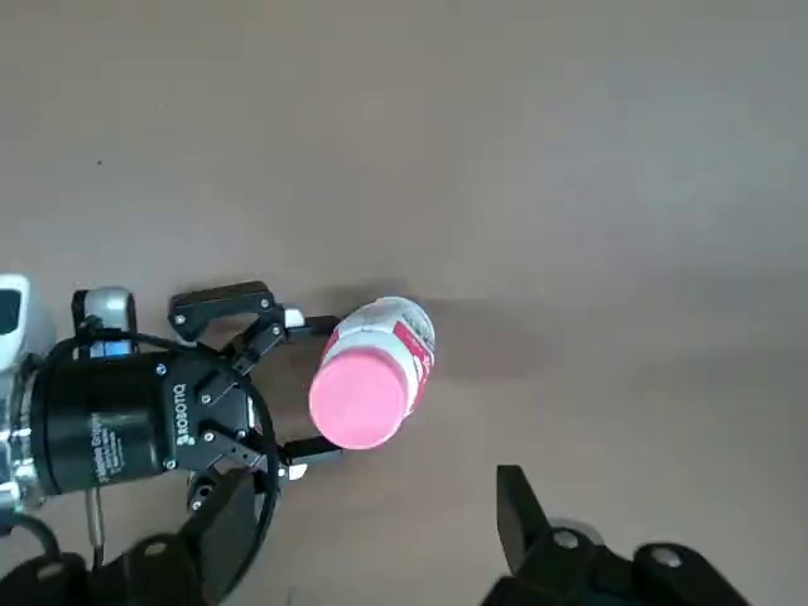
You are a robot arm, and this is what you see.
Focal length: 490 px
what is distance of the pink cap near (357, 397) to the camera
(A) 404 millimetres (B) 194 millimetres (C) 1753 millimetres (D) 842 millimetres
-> B
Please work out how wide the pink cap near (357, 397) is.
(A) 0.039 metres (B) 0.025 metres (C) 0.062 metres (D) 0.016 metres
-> A
